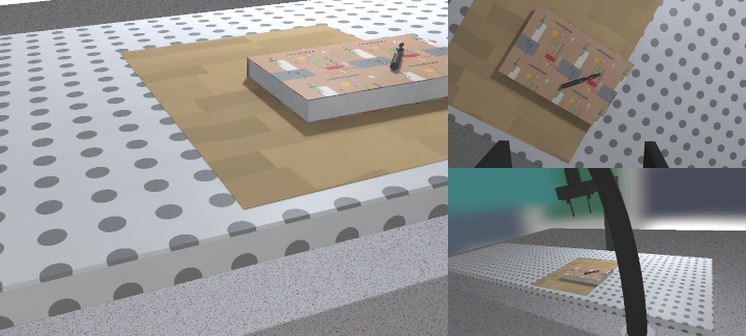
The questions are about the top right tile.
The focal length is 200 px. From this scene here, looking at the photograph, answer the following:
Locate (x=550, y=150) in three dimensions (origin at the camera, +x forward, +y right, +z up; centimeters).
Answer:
(40.5, -9.5, -13.5)

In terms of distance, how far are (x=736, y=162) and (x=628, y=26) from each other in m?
0.401

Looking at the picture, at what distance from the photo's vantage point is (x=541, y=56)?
14.44 inches

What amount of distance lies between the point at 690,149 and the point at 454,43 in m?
0.526

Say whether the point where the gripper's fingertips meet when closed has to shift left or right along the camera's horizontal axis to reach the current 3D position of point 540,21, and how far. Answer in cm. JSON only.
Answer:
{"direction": "left", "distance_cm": 9.3}

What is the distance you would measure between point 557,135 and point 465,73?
211mm

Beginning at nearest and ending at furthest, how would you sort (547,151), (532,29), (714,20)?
(532,29) < (547,151) < (714,20)

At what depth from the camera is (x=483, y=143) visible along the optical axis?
99.0 cm

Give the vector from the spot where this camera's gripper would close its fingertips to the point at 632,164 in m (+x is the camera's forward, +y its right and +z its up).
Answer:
(0.328, 0.086, -0.138)

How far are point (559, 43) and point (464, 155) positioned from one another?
947 millimetres

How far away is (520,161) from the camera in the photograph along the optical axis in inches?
40.13

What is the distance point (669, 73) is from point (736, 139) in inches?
8.94

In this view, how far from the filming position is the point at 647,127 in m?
0.428

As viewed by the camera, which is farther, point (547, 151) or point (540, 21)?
point (547, 151)

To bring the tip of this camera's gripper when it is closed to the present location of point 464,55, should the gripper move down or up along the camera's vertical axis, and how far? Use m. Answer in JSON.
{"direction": "up", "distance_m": 0.089}

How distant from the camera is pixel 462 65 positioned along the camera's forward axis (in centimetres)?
37.2

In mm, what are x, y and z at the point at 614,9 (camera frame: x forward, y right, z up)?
(400, 35, 148)

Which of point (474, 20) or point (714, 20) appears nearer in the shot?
point (474, 20)

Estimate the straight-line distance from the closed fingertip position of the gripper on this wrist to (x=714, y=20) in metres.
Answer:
0.454

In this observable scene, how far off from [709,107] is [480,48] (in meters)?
0.488

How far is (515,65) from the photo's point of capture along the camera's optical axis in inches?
14.26

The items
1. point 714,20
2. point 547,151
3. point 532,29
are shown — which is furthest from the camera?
point 714,20

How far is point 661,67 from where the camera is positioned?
0.422m

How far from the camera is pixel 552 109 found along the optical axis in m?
0.399

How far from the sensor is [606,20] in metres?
0.400

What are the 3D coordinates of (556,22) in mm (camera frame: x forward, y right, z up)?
(366, -75, 113)
